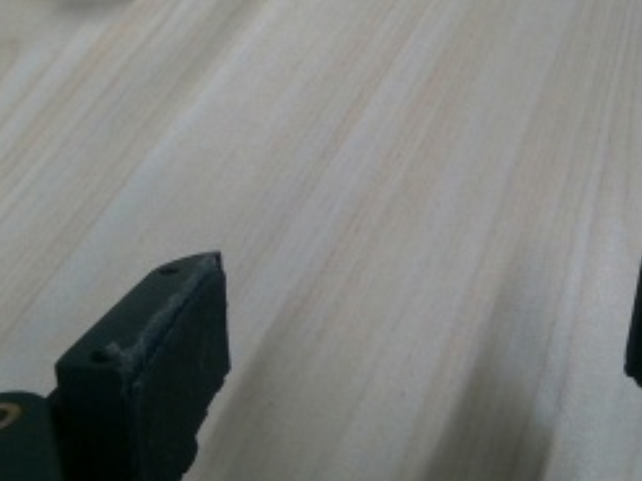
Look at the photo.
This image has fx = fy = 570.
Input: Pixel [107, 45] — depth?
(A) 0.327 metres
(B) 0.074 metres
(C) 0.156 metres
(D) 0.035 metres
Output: (C) 0.156 metres
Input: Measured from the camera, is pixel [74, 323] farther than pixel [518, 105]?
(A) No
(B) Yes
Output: (A) No
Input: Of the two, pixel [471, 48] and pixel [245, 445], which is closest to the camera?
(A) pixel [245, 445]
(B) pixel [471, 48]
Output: (A) pixel [245, 445]
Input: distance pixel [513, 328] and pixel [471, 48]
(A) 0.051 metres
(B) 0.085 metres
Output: (B) 0.085 metres
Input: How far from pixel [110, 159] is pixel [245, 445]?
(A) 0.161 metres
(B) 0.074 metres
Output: (B) 0.074 metres
